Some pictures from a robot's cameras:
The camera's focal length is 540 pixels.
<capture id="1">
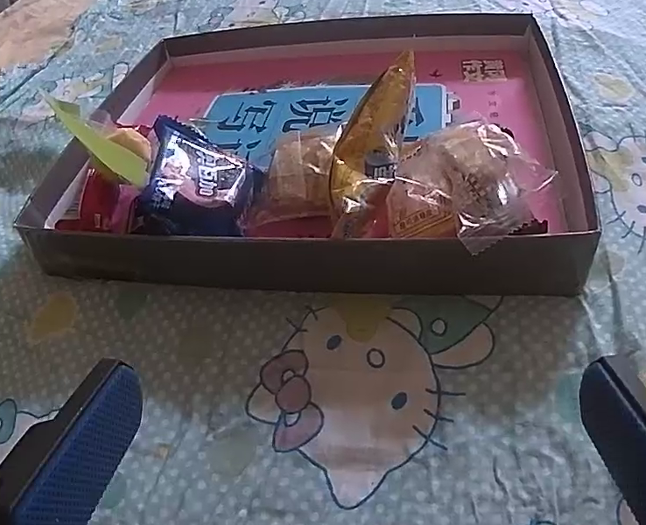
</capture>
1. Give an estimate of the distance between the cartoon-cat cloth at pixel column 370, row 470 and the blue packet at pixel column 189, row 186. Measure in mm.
151
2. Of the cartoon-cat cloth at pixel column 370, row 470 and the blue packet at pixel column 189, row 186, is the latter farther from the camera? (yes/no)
Yes
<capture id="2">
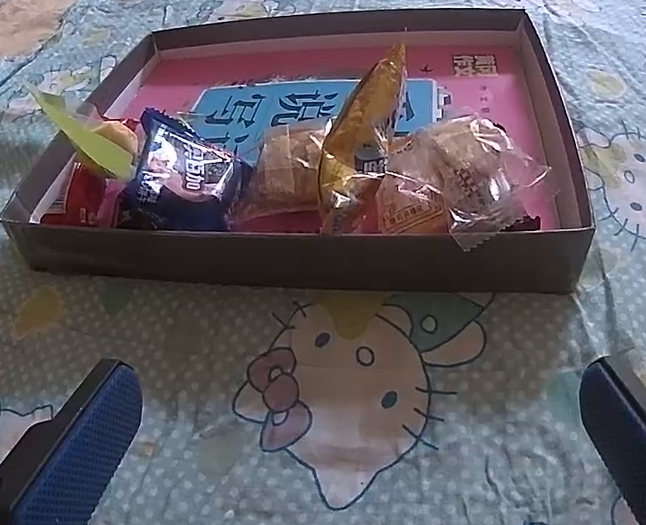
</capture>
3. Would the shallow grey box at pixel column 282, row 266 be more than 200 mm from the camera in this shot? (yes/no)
Yes
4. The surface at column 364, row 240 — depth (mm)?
216
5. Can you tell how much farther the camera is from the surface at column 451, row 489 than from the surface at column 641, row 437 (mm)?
96
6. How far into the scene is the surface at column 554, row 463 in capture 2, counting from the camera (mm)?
173
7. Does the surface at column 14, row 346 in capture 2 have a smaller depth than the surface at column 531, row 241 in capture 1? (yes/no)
No
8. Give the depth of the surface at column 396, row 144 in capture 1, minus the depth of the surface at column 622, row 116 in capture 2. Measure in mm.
-48
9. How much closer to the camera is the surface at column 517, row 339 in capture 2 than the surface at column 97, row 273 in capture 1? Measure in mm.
67
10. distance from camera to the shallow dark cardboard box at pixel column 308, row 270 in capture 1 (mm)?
240
